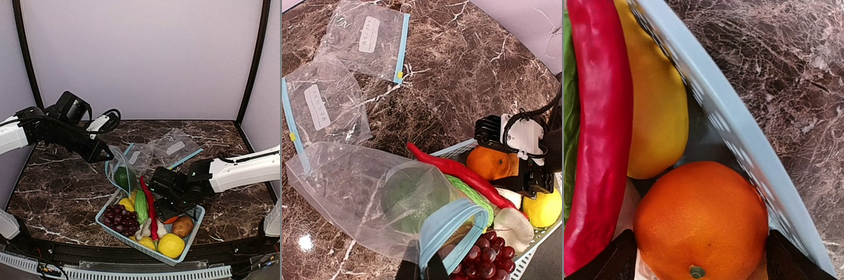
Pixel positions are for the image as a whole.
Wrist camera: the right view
Find how much the orange near 703,224 is above or below the end effector axis, per the wrist camera. (in cm) Up 2.2 cm
